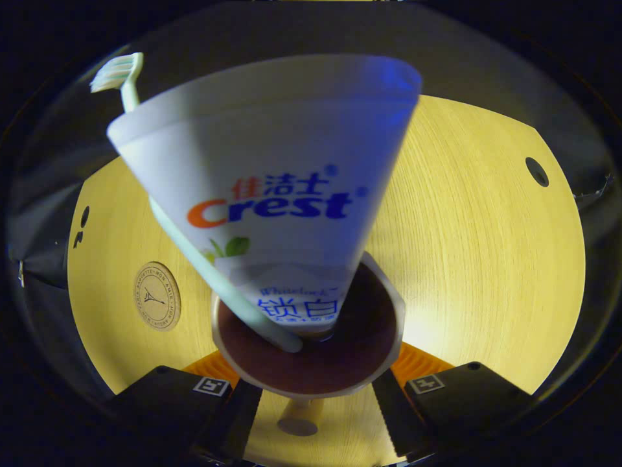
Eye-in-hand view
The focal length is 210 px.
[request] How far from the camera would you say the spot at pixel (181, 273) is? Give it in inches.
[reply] 7.2
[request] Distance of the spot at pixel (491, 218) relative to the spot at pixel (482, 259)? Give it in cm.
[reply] 5.0
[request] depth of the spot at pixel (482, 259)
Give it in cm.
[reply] 14.8
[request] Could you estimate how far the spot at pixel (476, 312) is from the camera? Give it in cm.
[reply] 13.7
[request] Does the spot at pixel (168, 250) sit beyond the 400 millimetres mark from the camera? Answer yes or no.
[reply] No
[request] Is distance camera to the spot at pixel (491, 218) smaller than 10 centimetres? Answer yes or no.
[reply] No
